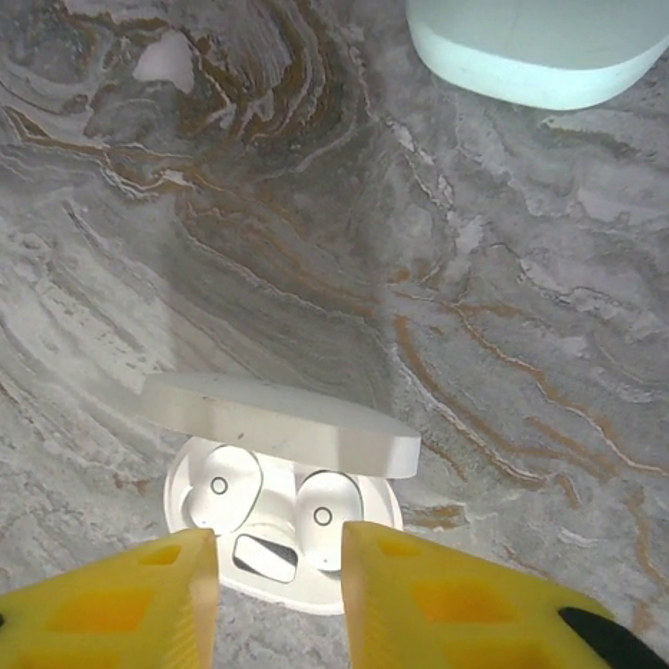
Placing a thin print of this photo face up on a lightbox and looking down, which side would the white charging case @ 540,52 appear on: right or left?
(1) right (2) left
=> 1
To lose sight of the earbud @ 219,503 as quickly as possible by panning, which way should the camera go, right or left?
(1) right (2) left
=> 1
To get the white charging case @ 540,52 more centred, should the arm rotate the camera a bit left?
(1) no (2) yes
=> 1
